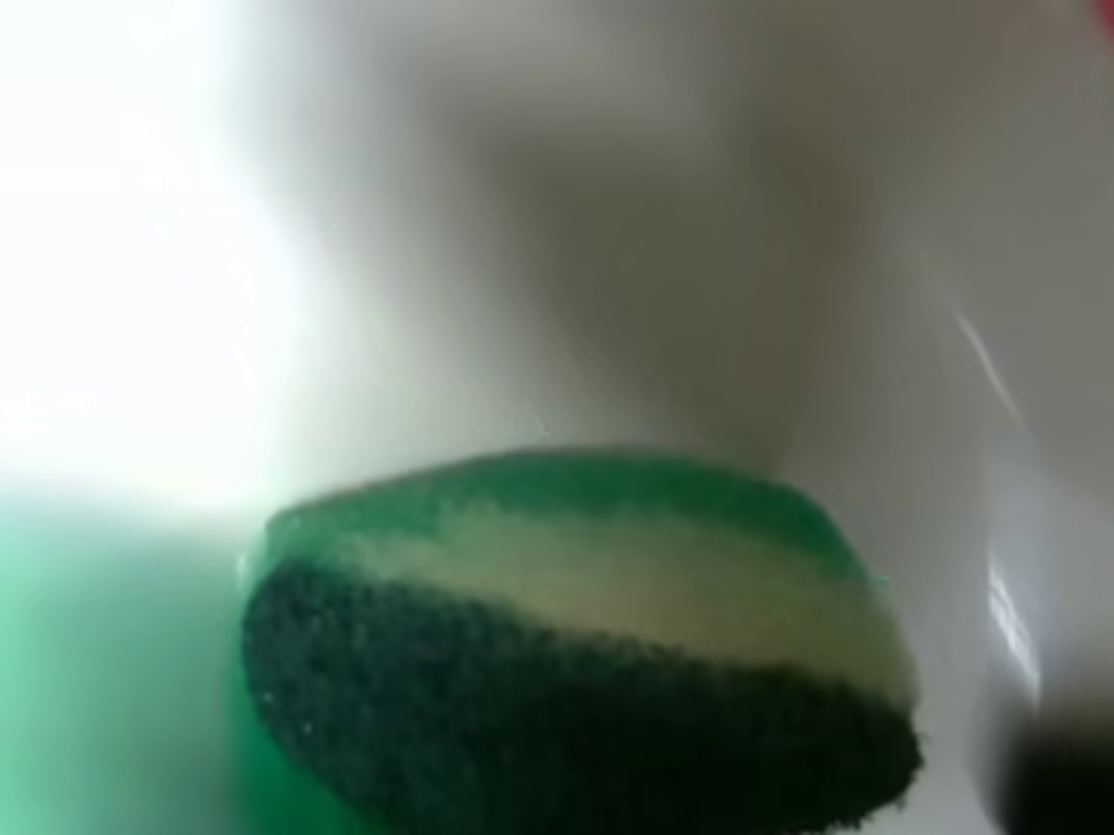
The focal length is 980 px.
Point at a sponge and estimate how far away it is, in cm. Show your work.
Location: (581, 662)
Edge pixels: (291, 762), (864, 571)
Apparent size = √((864 - 291)² + (762 - 571)²) = 604 px
Physical size ≈ 5.8 cm
Depth = focal length × physical size / apparent size = 980 × 5.8 / 604 = 9.4 cm
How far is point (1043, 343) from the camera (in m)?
0.096
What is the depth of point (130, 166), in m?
0.064
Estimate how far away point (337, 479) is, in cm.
7.7
